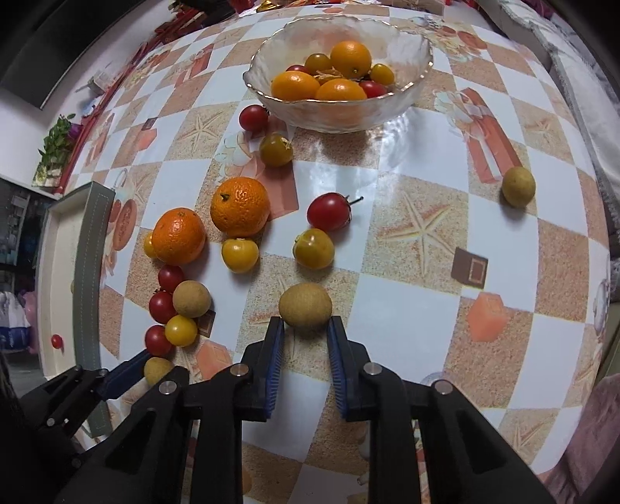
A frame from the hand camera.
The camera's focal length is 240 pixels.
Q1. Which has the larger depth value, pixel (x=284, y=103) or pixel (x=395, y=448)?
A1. Pixel (x=284, y=103).

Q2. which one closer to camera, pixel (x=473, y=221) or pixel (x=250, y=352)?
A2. Pixel (x=250, y=352).

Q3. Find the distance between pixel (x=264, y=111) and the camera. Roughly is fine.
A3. 147 mm.

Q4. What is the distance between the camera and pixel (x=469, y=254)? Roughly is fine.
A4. 117 mm.

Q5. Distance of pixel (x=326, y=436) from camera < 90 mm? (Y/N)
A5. N.

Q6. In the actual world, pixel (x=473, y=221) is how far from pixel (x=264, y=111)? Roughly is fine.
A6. 161 mm.

